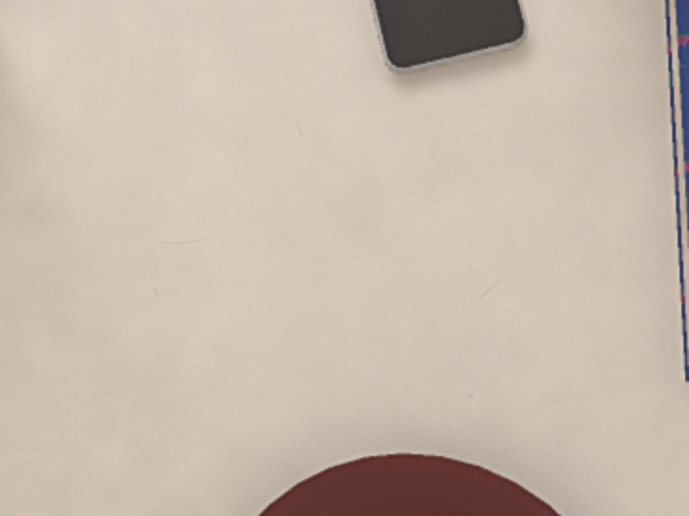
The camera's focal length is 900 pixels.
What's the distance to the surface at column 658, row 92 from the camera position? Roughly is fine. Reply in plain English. The camera is 45 centimetres from the surface at column 658, row 92.
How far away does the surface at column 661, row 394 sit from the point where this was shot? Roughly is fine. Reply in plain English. 44 centimetres from the camera.
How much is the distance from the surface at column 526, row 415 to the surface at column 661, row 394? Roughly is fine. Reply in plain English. My estimate is 6 centimetres.
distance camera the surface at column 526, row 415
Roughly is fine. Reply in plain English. Roughly 44 centimetres.
